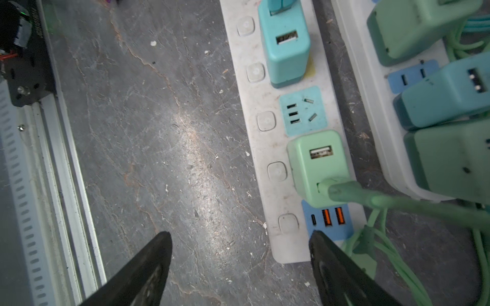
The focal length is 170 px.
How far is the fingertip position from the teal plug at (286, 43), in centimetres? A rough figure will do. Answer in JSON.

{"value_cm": 12}

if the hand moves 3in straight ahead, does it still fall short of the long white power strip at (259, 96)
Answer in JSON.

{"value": true}

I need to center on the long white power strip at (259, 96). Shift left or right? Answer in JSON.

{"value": "right"}

